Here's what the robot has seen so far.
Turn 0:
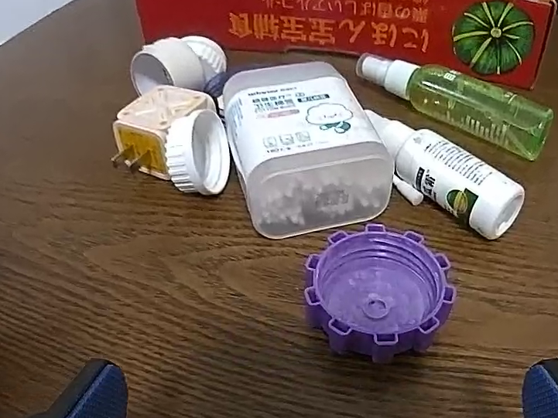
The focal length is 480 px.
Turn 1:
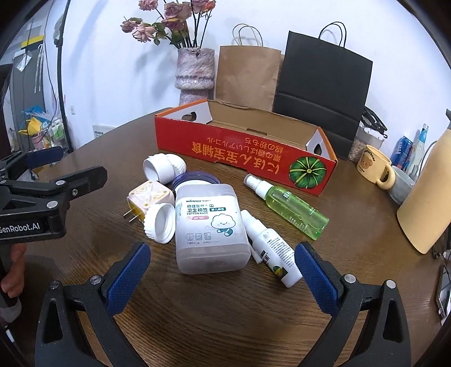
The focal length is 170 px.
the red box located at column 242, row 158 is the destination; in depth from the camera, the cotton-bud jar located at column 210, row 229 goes farther
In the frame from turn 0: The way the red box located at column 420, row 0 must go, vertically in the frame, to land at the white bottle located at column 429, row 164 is down.
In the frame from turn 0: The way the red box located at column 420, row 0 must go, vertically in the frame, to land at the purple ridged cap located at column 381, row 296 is down.
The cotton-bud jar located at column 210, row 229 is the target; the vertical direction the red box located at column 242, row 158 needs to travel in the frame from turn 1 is down.
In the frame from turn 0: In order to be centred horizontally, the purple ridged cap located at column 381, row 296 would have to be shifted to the left.
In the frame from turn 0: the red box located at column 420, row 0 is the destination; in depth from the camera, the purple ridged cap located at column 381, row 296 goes farther
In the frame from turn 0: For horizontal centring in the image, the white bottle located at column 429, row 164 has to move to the left.
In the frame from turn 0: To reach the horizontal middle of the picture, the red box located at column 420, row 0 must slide left.
